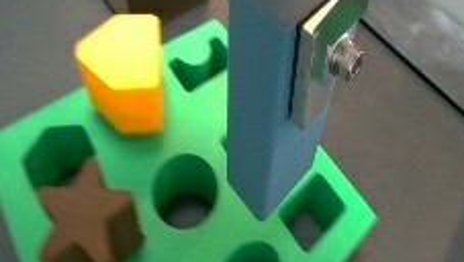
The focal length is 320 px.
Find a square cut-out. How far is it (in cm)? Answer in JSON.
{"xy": [313, 209], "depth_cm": 30.9}
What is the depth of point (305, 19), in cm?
11.2
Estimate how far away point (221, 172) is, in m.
0.27
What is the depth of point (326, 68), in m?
0.11
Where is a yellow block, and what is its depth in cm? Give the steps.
Location: (121, 62)
Edges: (82, 74), (162, 74)
Span in the image = 162 − 82 = 80 px
Physical span ≈ 6.1 cm
Depth = focal length × physical span / span in the image = 320 × 6.1 / 80 = 24.4 cm
